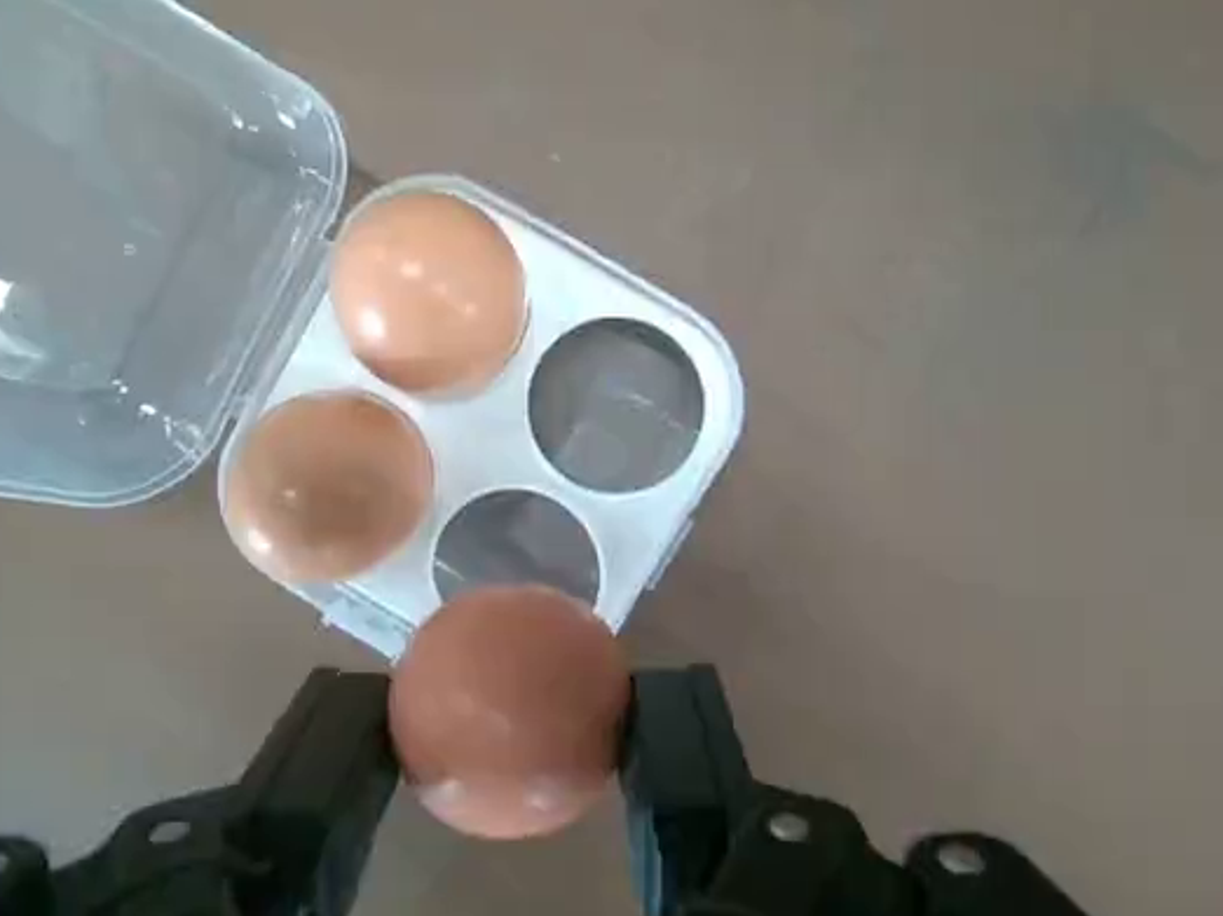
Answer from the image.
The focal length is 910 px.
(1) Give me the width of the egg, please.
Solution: Looks like 3.2 centimeters.
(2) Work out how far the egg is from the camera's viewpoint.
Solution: Close to 12.0 centimeters.
